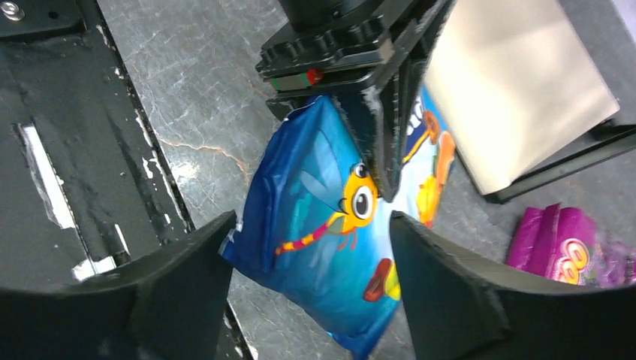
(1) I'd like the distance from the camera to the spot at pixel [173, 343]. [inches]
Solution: 3.2 in
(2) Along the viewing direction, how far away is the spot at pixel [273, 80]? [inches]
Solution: 6.4 in
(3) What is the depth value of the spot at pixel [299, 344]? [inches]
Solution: 9.2 in
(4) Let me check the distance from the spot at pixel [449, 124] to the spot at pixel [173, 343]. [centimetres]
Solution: 30.6 cm
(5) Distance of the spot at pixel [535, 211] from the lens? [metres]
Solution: 0.319 m
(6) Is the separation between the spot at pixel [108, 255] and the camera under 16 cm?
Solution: nope
